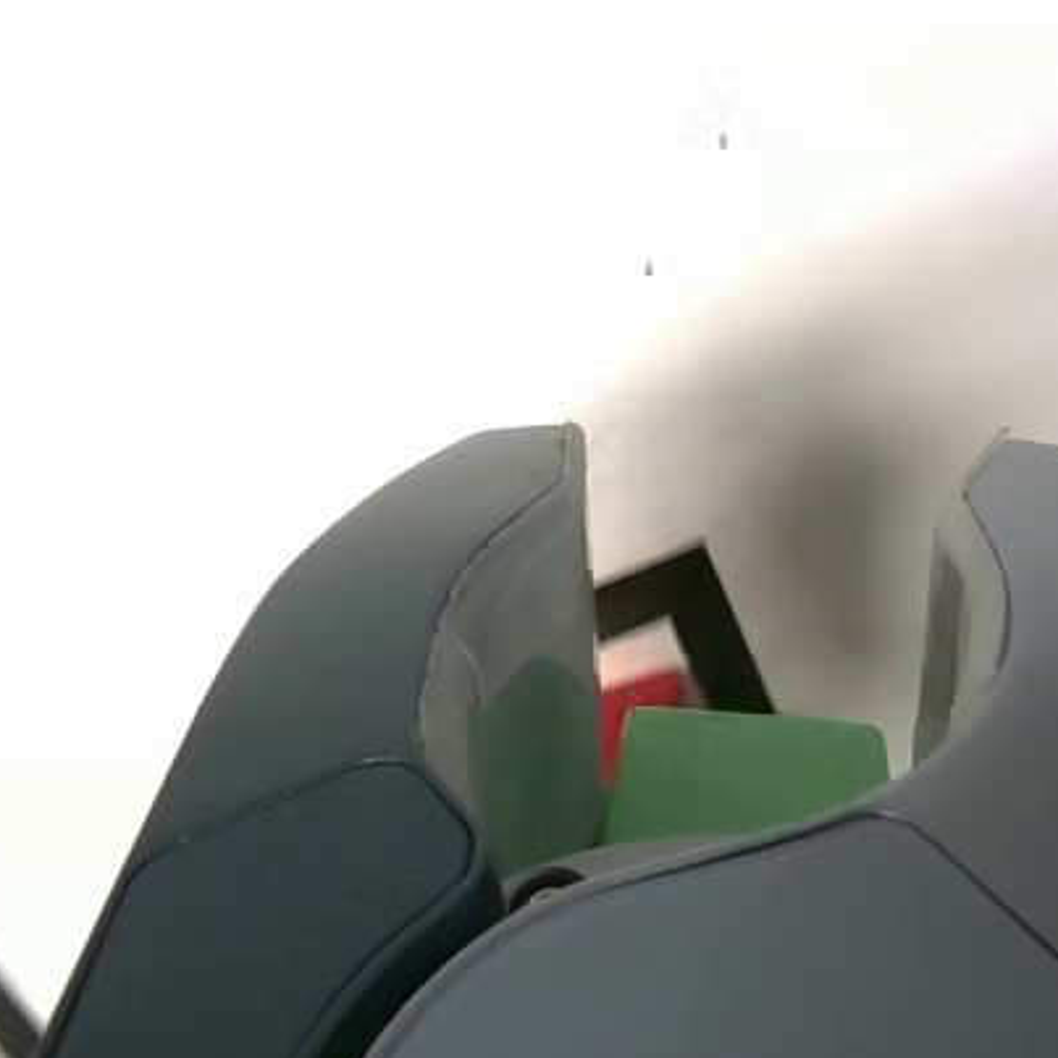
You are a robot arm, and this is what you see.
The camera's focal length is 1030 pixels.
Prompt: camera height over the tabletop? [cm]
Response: 26.6 centimeters.

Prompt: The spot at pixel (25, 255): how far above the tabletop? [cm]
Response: 0.0 centimeters.

